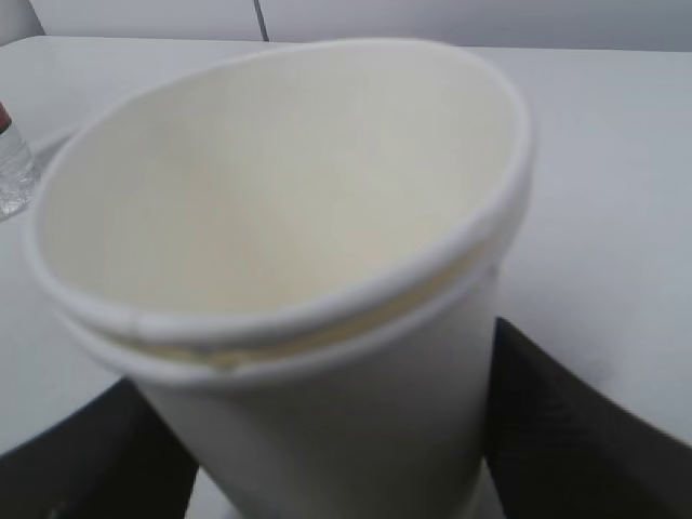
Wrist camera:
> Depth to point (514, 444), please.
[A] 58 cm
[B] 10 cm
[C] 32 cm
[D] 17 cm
[B]
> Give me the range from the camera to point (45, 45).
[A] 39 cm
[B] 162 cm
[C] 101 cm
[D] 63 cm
[D]
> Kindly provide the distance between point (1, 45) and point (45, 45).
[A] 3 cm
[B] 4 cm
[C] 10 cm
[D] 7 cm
[C]
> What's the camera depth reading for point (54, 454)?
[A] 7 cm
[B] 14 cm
[A]
